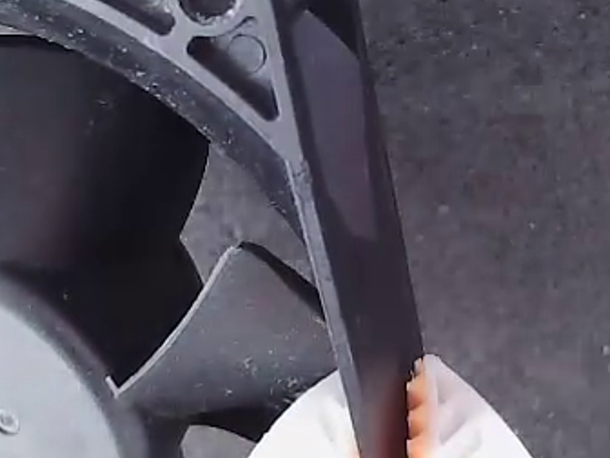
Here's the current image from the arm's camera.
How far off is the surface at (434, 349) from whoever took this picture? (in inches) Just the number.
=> 7.6
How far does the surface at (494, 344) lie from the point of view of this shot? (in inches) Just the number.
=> 7.5
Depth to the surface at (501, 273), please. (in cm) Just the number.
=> 18.4
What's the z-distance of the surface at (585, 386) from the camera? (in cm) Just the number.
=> 18.9
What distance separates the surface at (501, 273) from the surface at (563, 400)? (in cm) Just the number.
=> 3.0
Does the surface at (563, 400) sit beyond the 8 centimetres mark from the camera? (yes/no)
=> Yes
